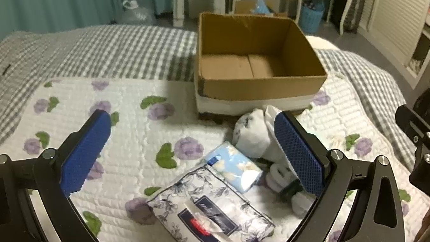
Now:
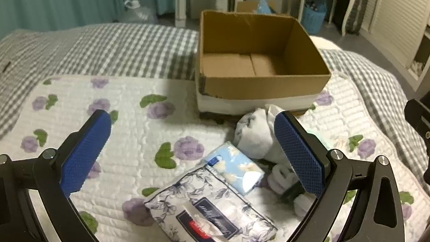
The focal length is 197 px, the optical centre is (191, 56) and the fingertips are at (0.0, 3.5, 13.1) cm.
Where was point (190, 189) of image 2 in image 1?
[191, 188]
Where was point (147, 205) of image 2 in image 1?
[149, 204]
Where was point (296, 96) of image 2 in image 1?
[294, 96]
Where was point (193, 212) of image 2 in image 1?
[194, 210]
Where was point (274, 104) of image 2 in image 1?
[271, 105]
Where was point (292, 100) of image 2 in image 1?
[290, 101]
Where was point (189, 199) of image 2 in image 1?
[190, 198]
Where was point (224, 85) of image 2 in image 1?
[222, 87]
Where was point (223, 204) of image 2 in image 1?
[223, 202]
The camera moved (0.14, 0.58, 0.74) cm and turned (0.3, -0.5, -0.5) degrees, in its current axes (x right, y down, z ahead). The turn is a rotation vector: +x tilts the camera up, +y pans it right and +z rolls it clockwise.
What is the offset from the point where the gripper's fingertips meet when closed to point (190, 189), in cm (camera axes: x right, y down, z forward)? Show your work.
Same point in image 1: (191, 188)
Lens distortion: too large to triangulate
Depth ≈ 16.3 cm
Right of the camera ≈ -0.1 cm
Down from the camera ≈ 13.3 cm
Offset = (right, down, depth) − fingertips = (-0.1, 13.3, 16.3) − (0.0, 3.5, 13.1) = (-0.1, 9.8, 3.2) cm
Between the fingers? no
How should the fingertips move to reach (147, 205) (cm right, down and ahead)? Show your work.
Same point in image 1: (149, 204)
Lens distortion: too large to triangulate
Depth ≈ 15.3 cm
Right of the camera ≈ -4.5 cm
Down from the camera ≈ 15.1 cm
Offset = (right, down, depth) − fingertips = (-4.5, 15.1, 15.3) − (0.0, 3.5, 13.1) = (-4.5, 11.6, 2.2) cm
Between the fingers? no
